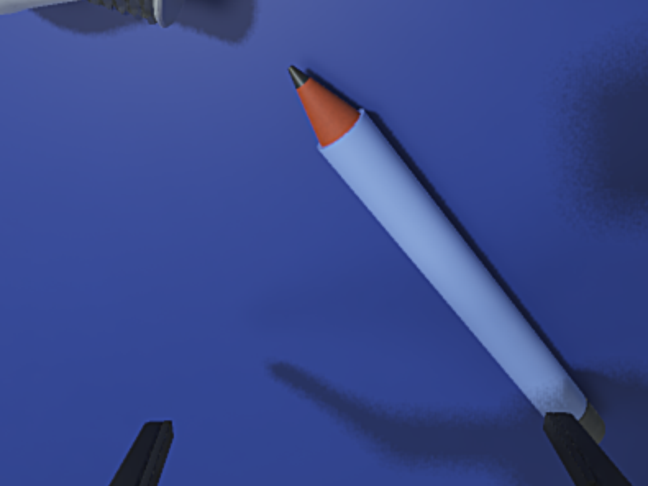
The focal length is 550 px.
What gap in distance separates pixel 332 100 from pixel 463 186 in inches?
1.60

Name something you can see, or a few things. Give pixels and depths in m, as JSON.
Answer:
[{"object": "marker", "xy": [438, 250], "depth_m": 0.133}]

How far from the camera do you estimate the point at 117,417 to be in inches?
7.97

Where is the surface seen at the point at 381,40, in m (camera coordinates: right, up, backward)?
(0.012, 0.044, -0.121)

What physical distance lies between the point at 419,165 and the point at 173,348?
0.328 feet

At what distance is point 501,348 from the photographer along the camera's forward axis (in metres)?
0.15

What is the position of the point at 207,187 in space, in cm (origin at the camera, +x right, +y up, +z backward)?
(-3.0, 1.4, -14.5)

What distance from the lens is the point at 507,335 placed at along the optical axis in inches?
5.72

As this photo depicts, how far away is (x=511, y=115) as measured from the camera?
0.416 ft

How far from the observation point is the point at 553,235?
0.467 ft

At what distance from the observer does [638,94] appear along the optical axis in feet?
0.40

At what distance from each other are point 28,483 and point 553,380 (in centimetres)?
21.5

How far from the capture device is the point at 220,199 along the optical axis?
14.7 cm

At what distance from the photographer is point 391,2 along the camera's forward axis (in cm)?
11.6
